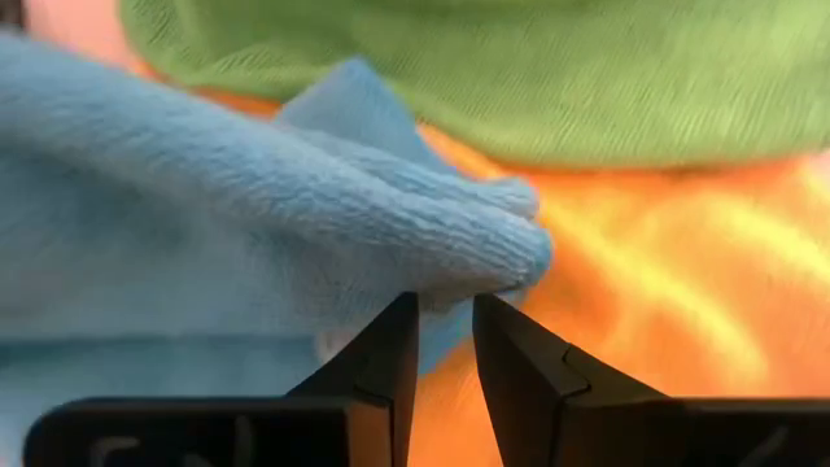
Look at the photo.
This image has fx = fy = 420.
[request] How far should the hand move laterally to line up with the blue towel at x=512, y=261?
[reply] That's 1.3 cm right.
[request] Can you tell how far the blue towel at x=512, y=261 is from the camera?
[reply] About 9.7 cm from the camera.
